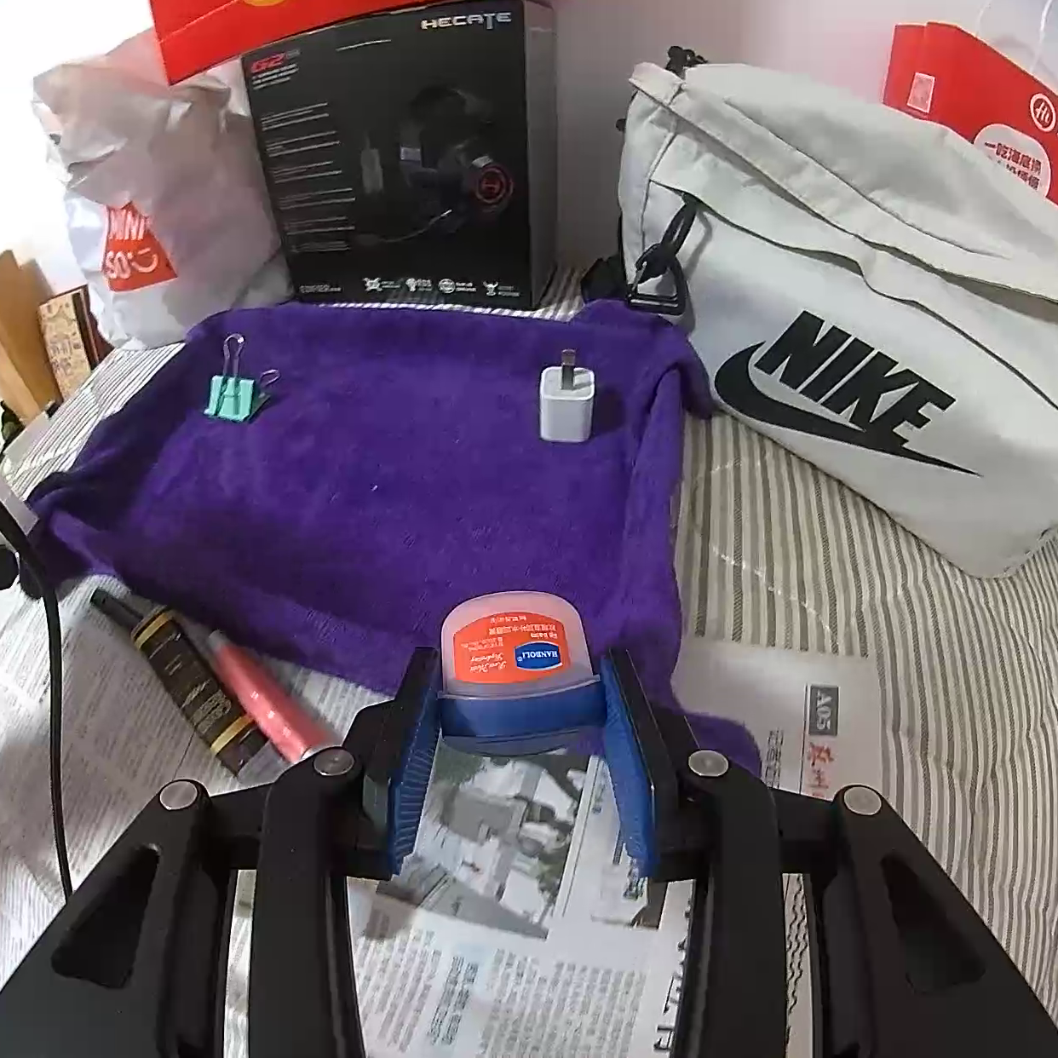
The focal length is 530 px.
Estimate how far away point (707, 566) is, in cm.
22.3
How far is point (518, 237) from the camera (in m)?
0.317
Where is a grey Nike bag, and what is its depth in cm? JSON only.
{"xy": [893, 334], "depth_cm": 17.3}
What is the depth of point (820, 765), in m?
0.158
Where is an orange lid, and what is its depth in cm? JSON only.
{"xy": [515, 644], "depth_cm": 11.0}
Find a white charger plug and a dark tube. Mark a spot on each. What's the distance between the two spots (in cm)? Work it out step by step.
White charger plug: pixel (567, 401), depth: about 24.8 cm
Dark tube: pixel (187, 666), depth: about 17.1 cm
Offset in the image plane: about 19.3 cm
Depth offset = 24.8 - 17.1 = 7.7 cm
Total distance = sqrt(offset in the image plane^2 + depth offset^2) = sqrt(19.3^2 + 7.7^2) = 20.8 cm
